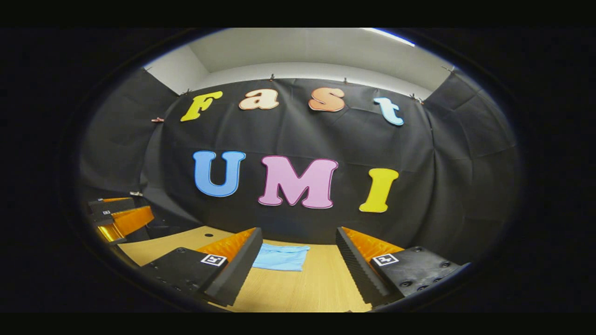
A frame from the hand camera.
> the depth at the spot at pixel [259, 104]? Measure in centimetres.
about 67.7 centimetres
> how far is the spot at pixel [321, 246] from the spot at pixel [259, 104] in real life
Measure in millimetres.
about 970 millimetres
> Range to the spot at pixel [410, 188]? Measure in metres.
about 0.641 metres
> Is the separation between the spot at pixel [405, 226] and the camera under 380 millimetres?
no
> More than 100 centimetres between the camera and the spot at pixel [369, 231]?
no
